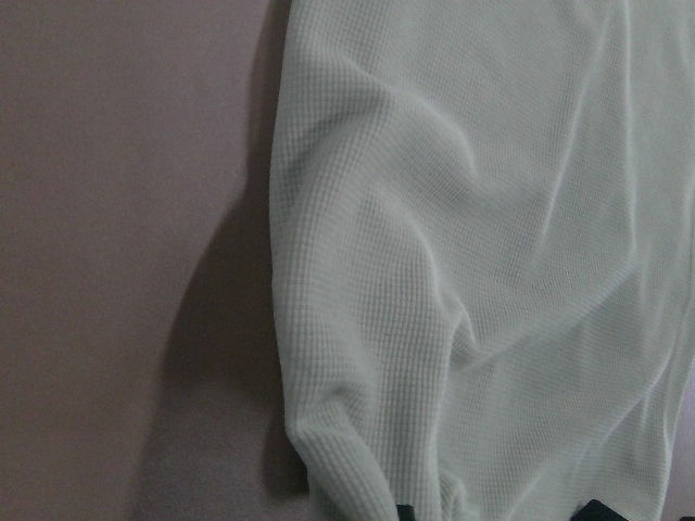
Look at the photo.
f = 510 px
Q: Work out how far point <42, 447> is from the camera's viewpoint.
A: 5.6 inches
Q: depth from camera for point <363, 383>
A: 6.9 inches
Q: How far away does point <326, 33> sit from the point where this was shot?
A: 7.2 inches
